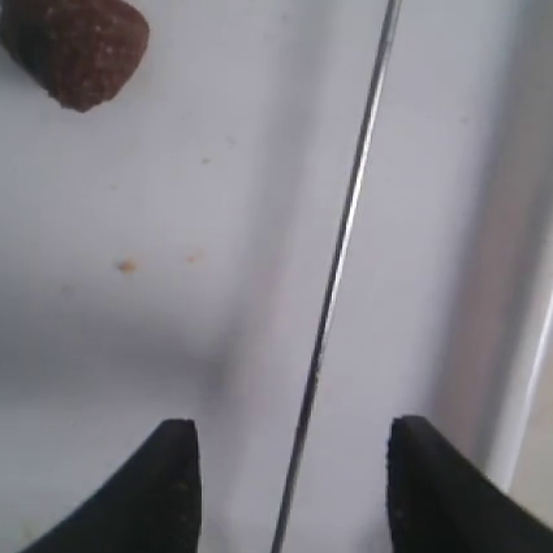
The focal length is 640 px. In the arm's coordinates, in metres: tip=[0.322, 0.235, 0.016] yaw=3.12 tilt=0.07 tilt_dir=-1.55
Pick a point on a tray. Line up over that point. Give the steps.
Tray: at (31, 358)
Where the gripper would land: (293, 401)
Error right in the image ~ -0.058 m
Error up in the image ~ 0.009 m
Image right, in the arm's axes = (cos(yaw), sin(yaw)) = (cos(3.12), sin(3.12)) = (-1.000, 0.022)
Image up, in the arm's axes = (-sin(yaw), cos(yaw)) = (-0.022, -1.000)
Move = error right * image right + error up * image up = -0.058 * (-1.000, 0.022) + 0.009 * (-0.022, -1.000) = (0.058, -0.010) m
Target = tip + move = (0.322, 0.235) + (0.058, -0.010) = (0.380, 0.225) m
Length of the move = sqrt(0.058**2 + (-0.010)**2) = 0.059 m
Lined up to begin with (within 0.02 m)? 0.059 >= 0.02, so no
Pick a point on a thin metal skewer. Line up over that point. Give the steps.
Thin metal skewer: at (292, 482)
Where the gripper would land: (293, 401)
Error right in the image ~ -0.001 m
Error up in the image ~ -0.021 m
Image right, in the arm's axes = (cos(yaw), sin(yaw)) = (cos(3.12), sin(3.12)) = (-1.000, 0.022)
Image up, in the arm's axes = (-sin(yaw), cos(yaw)) = (-0.022, -1.000)
Move = error right * image right + error up * image up = -0.001 * (-1.000, 0.022) + (-0.021) * (-0.022, -1.000) = (0.001, 0.021) m
Target = tip + move = (0.322, 0.235) + (0.001, 0.021) = (0.323, 0.256) m
Length of the move = sqrt(0.001**2 + 0.021**2) = 0.021 m
Lined up to begin with (within 0.02 m)? 0.021 >= 0.02, so no
